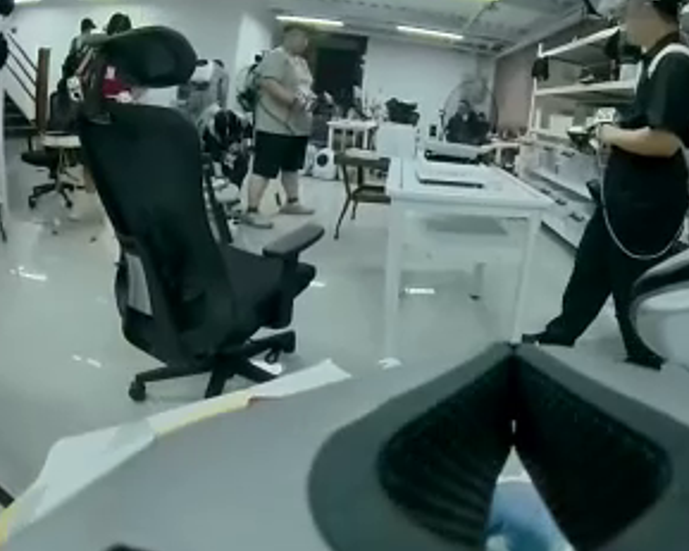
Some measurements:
Please tell me the depth of the spot at pixel (473, 32) as seen from the camera.
Answer:
Approximately 3.89 metres.
Need depth of the spot at pixel (206, 280) from the camera.
Answer:
Approximately 0.99 metres.
Is the spot at pixel (439, 72) nearer the camera than the spot at pixel (678, 110) is? Return a boolean.
Answer:
False
Assess if the spot at pixel (280, 220) is at a larger distance from the camera than the spot at pixel (258, 354). Return a boolean.
Answer:
True
